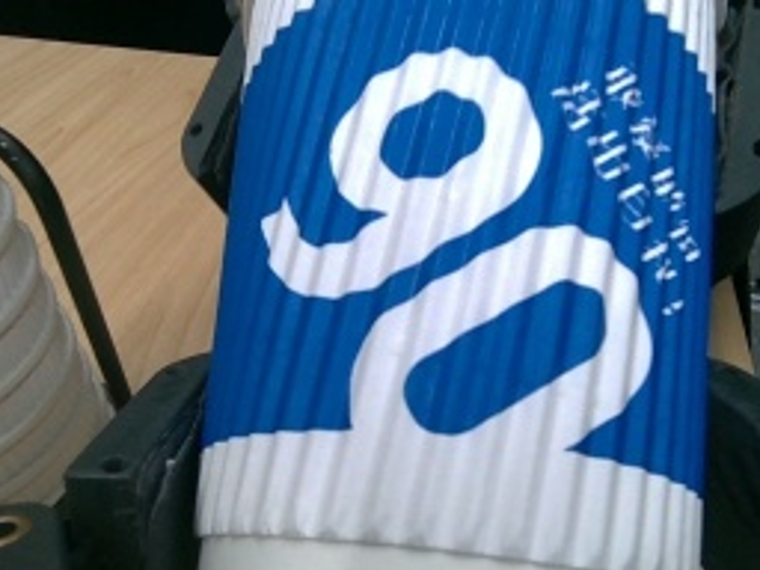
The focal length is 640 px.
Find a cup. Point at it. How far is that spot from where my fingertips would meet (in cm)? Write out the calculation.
Where the fingertips would meet: at (436, 393), depth ~ 11.2 cm
Cup: at (461, 298), depth ~ 6.1 cm
Forward = object depth - fingertip depth = 6.1 - 11.2 = -5.1 cm
Right of the fingertips ~ -0.3 cm
Down from the fingertips ~ -1.2 cm
Distance = sqrt(forward**2 + right**2 + down**2) = sqrt((-5.1)**2 + (-0.3)**2 + (-1.2)**2) = 5.2 cm
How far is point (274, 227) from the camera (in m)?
0.067
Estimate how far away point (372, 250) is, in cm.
6.3
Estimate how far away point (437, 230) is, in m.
0.062
